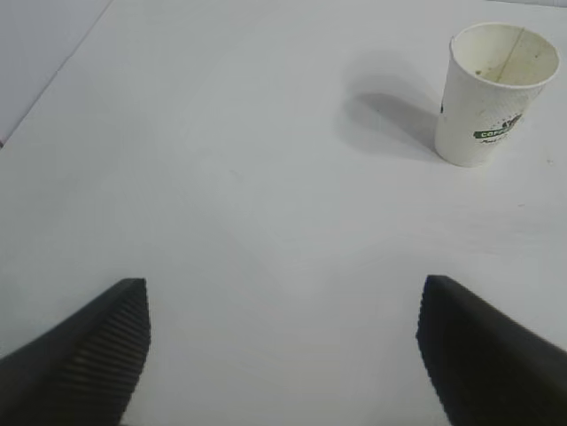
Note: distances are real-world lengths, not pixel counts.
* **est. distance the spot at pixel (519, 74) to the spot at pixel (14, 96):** 52.9 centimeters
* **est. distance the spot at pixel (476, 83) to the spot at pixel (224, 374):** 30.9 centimeters
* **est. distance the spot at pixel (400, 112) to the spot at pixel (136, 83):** 31.5 centimeters
